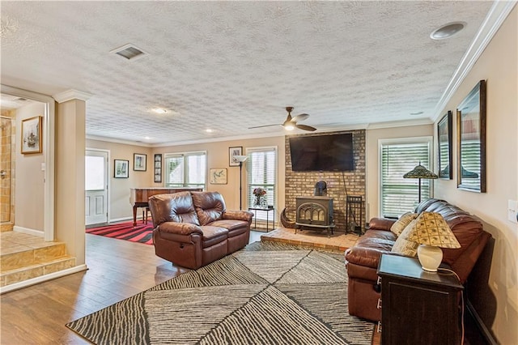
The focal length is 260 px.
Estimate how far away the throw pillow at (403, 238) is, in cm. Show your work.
Edge pixels: (414, 219), (413, 257)
True span ≈ 33.4 cm
Span in the image = √((414 − 413)² + (257 − 219)²) = 38 px
Depth = focal length × true span ÷ span in the image = 260 × 33.4 ÷ 38 = 228.5 cm
